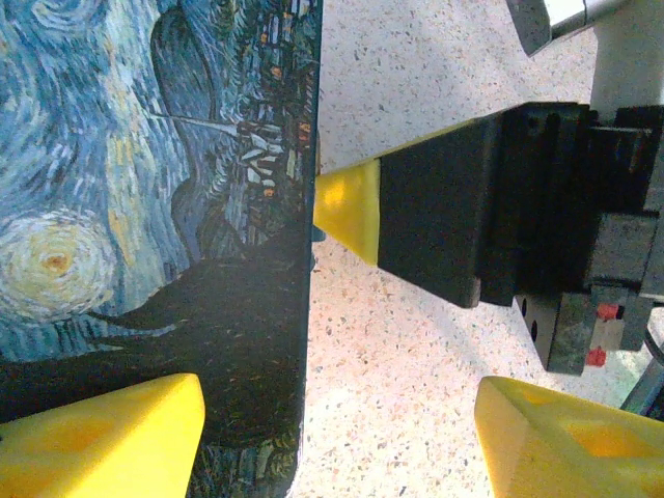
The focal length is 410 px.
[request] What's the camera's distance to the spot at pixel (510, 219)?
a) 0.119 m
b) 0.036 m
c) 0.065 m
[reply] a
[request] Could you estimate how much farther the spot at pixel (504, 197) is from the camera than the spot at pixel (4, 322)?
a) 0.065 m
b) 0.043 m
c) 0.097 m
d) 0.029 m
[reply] b
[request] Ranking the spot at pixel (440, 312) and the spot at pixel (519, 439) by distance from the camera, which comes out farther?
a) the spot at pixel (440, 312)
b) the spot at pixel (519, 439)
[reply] a
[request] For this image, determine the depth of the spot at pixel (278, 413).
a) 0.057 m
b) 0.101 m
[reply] b
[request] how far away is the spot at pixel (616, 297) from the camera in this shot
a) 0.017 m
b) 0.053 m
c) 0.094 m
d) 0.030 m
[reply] c
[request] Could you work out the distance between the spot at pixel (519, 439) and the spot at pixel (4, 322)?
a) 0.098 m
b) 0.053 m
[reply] a
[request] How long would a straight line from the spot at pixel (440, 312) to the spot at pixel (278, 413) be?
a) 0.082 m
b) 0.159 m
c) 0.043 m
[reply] b
